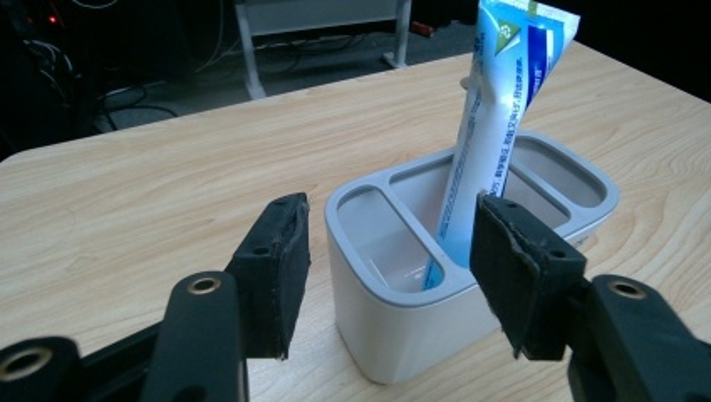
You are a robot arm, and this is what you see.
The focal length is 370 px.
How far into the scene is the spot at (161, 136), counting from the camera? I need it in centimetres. Depth: 39.7 cm.
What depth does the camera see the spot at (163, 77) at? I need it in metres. I'd say 1.499 m.
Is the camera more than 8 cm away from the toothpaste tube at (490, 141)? yep
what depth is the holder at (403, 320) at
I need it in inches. The holder at (403, 320) sits about 6.0 in away.
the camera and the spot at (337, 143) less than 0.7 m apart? yep
